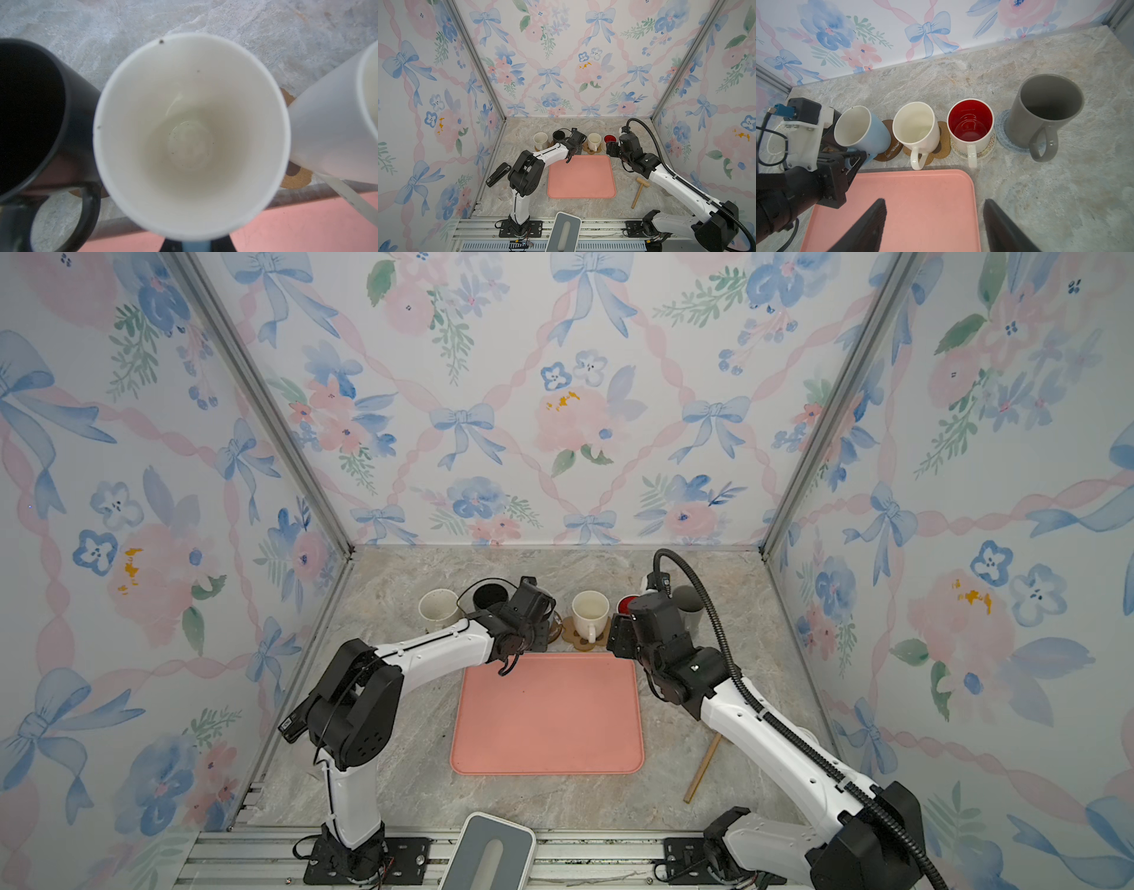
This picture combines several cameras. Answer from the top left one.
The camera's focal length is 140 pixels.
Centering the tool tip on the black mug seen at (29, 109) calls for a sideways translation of 12.7cm to the left.
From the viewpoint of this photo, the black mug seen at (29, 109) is 10.7cm away.
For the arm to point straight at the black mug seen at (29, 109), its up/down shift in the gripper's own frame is 5.2cm up.
